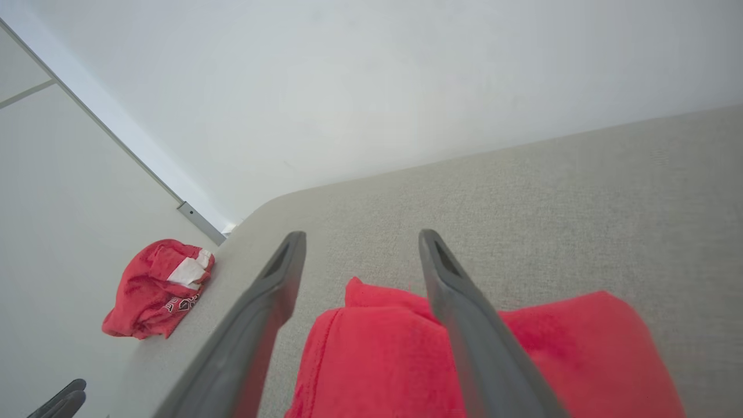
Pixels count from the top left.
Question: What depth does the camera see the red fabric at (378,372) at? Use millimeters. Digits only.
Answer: 168

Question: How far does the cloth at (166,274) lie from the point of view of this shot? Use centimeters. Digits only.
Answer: 43.9

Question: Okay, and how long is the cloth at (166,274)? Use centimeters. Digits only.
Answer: 16.2

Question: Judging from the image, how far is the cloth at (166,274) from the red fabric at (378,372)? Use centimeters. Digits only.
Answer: 42.1

